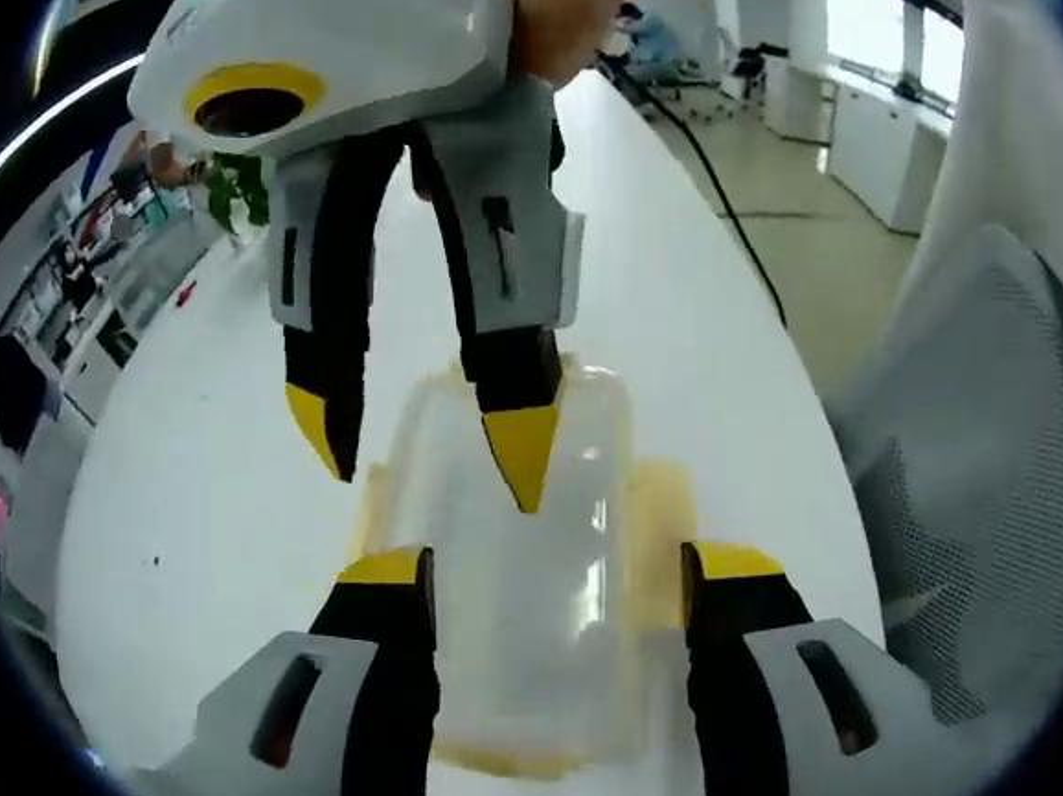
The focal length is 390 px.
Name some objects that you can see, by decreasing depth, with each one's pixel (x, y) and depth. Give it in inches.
1. white cabinet: [793, 94]; 88.9 in
2. clear plastic container: [537, 668]; 6.1 in

